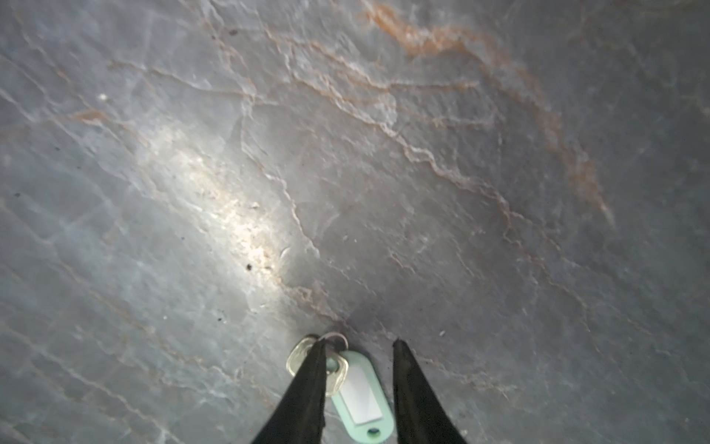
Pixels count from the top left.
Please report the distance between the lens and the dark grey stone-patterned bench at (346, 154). ~9.1 centimeters
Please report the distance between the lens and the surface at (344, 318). ~10.4 centimeters
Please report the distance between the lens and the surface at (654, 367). ~12.0 centimeters
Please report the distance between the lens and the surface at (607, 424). ~12.6 centimeters
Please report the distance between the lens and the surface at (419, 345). ~10.9 centimeters
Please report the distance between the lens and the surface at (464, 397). ~11.7 centimeters
